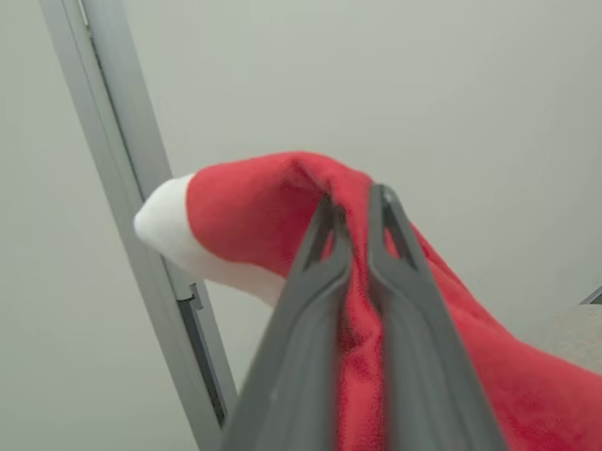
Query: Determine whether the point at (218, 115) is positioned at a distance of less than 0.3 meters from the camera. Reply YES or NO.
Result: NO
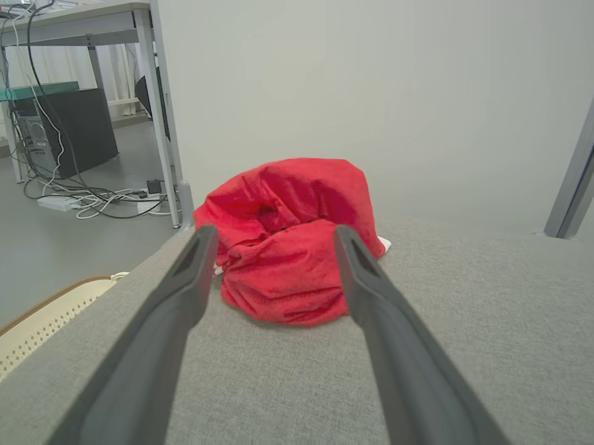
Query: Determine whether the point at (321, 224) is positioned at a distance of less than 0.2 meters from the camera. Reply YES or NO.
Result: NO
